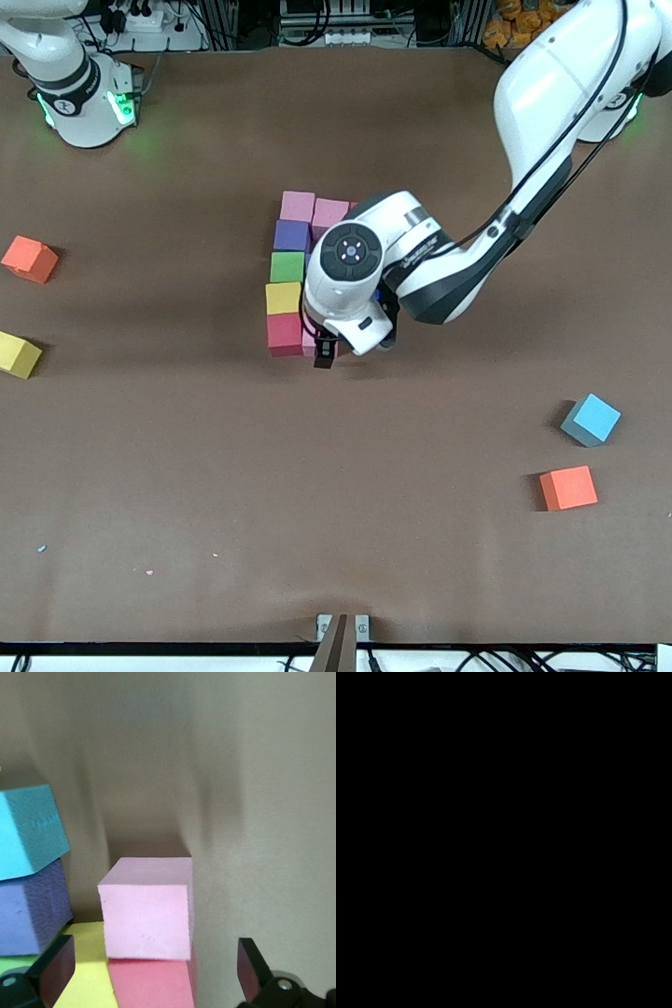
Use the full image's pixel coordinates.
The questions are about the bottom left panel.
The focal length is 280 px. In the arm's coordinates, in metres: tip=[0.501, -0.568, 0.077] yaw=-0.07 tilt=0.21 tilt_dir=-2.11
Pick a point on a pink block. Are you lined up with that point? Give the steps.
Pink block: at (148, 908)
Where the gripper would land: (162, 928)
Offset right in the image ≈ -0.009 m
Offset up in the image ≈ 0.014 m
Image right, in the arm's axes = (cos(yaw), sin(yaw)) = (cos(-0.07), sin(-0.07)) = (0.998, -0.070)
Image up, in the arm's axes = (-sin(yaw), cos(yaw)) = (0.070, 0.998)
Move = offset right × image right + offset up × image up = -0.009 × (0.998, -0.070) + 0.014 × (0.070, 0.998) = (-0.008, 0.015) m
Target = tip + move = (0.501, -0.568) + (-0.008, 0.015) = (0.493, -0.553) m
Distance to move = √((-0.008)² + 0.015²) = 0.017 m
Lined up (within 0.02 m)? 0.017 < 0.02, so yes
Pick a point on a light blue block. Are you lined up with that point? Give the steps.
Light blue block: at (6, 833)
Where the gripper would land: (162, 928)
Offset right in the image ≈ -0.104 m
Offset up in the image ≈ 0.065 m
Image right, in the arm's axes = (cos(yaw), sin(yaw)) = (cos(-0.07), sin(-0.07)) = (0.998, -0.070)
Image up, in the arm's axes = (-sin(yaw), cos(yaw)) = (0.070, 0.998)
Move = offset right × image right + offset up × image up = -0.104 × (0.998, -0.070) + 0.065 × (0.070, 0.998) = (-0.099, 0.072) m
Target = tip + move = (0.501, -0.568) + (-0.099, 0.072) = (0.402, -0.496) m
Distance to move = √((-0.099)² + 0.072²) = 0.122 m
Lined up (within 0.02 m)? 0.122 ≥ 0.02, so no
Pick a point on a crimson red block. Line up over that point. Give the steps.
Crimson red block: at (155, 987)
Where the gripper would land: (162, 928)
Offset right in the image ≈ -0.008 m
Offset up in the image ≈ -0.054 m
Image right, in the arm's axes = (cos(yaw), sin(yaw)) = (cos(-0.07), sin(-0.07)) = (0.998, -0.070)
Image up, in the arm's axes = (-sin(yaw), cos(yaw)) = (0.070, 0.998)
Move = offset right × image right + offset up × image up = -0.008 × (0.998, -0.070) + (-0.054) × (0.070, 0.998) = (-0.012, -0.053) m
Target = tip + move = (0.501, -0.568) + (-0.012, -0.053) = (0.489, -0.621) m
Distance to move = √((-0.012)² + (-0.053)²) = 0.054 m
Lined up before the move (within 0.02 m)? 0.054 ≥ 0.02, so no
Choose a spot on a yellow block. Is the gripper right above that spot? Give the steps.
Yellow block: at (91, 977)
Where the gripper would land: (162, 928)
Offset right in the image ≈ -0.057 m
Offset up in the image ≈ -0.047 m
Image right, in the arm's axes = (cos(yaw), sin(yaw)) = (cos(-0.07), sin(-0.07)) = (0.998, -0.070)
Image up, in the arm's axes = (-sin(yaw), cos(yaw)) = (0.070, 0.998)
Move = offset right × image right + offset up × image up = -0.057 × (0.998, -0.070) + (-0.047) × (0.070, 0.998) = (-0.060, -0.043) m
Target = tip + move = (0.501, -0.568) + (-0.060, -0.043) = (0.441, -0.611) m
Distance to move = √((-0.060)² + (-0.043)²) = 0.074 m
Lined up (within 0.02 m)? 0.074 ≥ 0.02, so no
